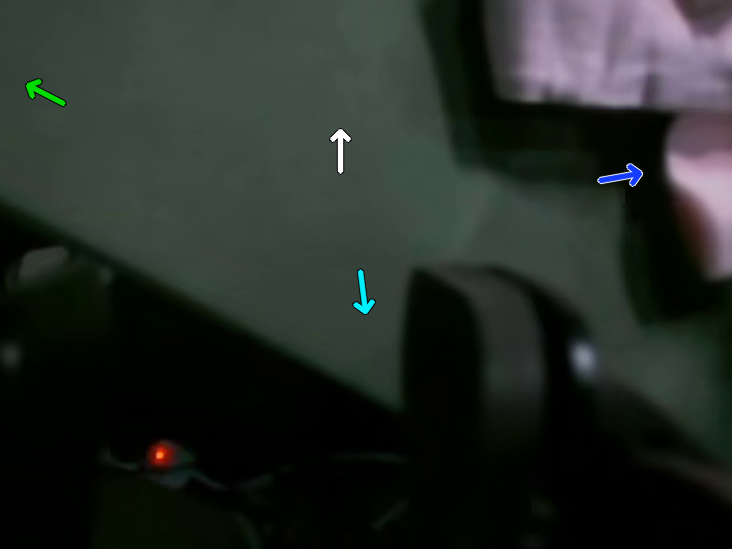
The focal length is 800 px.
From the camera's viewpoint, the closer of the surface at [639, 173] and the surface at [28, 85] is the surface at [28, 85].
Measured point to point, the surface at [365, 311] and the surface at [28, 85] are 10.6 cm apart.
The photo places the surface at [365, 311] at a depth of 22.3 cm.
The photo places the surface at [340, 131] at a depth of 22.3 cm.
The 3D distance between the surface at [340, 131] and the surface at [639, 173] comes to 9.0 cm.
